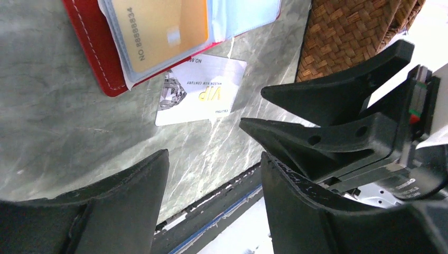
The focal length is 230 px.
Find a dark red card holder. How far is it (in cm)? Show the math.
Position in the image: (89, 22)
Edge pixels: (83, 50), (112, 38)
Apparent size = √((112 − 83)² + (50 − 38)²) = 31 px
Physical size ≈ 1.3 cm
Depth = focal length × physical size ÷ apparent size = 230 × 1.3 ÷ 31 = 9.6 cm
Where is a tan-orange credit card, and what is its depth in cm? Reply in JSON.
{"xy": [164, 26], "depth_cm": 11.5}
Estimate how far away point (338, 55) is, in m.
0.246
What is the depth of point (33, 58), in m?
0.091
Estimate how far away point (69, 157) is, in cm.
12.4
